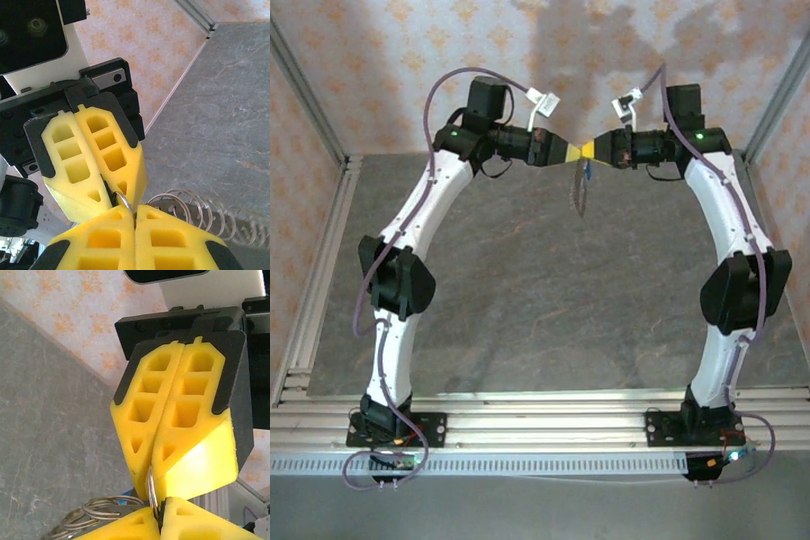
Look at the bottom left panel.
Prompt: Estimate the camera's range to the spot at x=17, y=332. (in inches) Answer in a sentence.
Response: The spot at x=17, y=332 lies at roughly 23.6 in from the camera.

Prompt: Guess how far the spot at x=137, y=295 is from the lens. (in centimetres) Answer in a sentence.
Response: In this image, the depth of the spot at x=137, y=295 is roughly 60.1 cm.

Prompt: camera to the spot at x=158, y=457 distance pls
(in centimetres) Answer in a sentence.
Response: From where the picture was taken, the spot at x=158, y=457 is about 9.2 cm away.

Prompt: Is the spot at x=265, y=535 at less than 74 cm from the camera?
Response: yep

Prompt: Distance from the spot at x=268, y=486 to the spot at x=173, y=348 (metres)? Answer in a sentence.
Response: distance from the spot at x=173, y=348 to the spot at x=268, y=486 is roughly 0.883 m

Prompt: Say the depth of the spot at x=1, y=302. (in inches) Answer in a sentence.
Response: From where the picture was taken, the spot at x=1, y=302 is about 24.6 in away.

